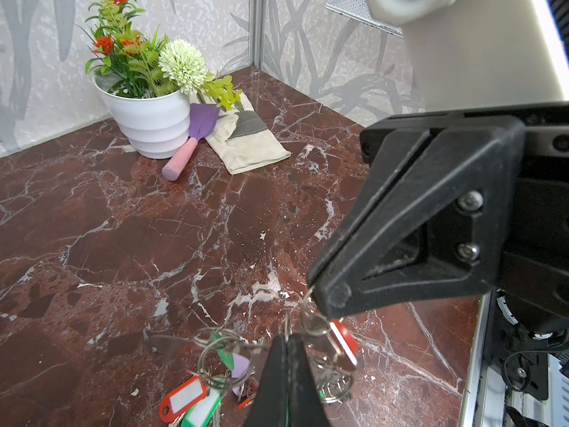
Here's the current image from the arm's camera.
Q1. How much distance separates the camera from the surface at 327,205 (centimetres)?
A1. 42.6

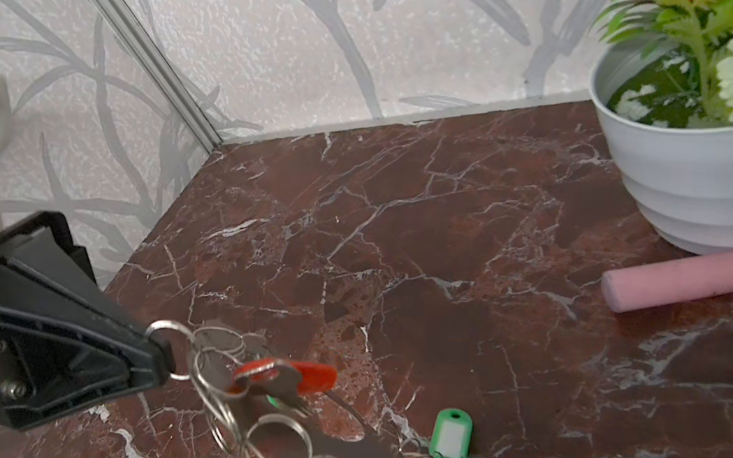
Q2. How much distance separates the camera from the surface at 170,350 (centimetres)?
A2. 15.9

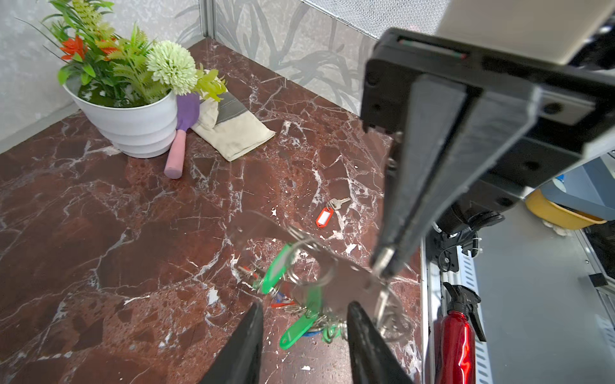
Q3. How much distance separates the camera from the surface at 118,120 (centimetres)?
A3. 29.3

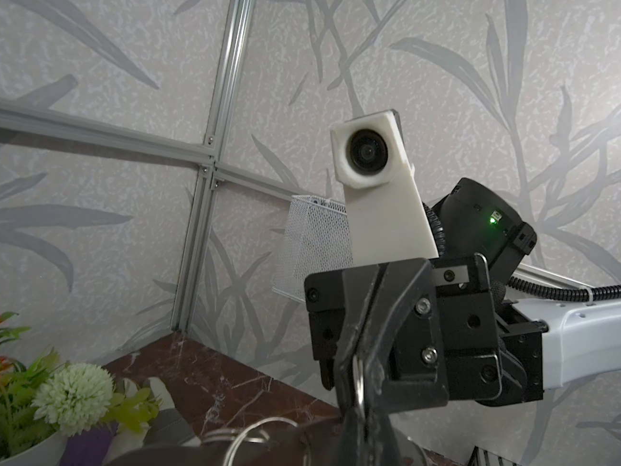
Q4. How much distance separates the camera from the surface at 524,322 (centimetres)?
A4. 23.6

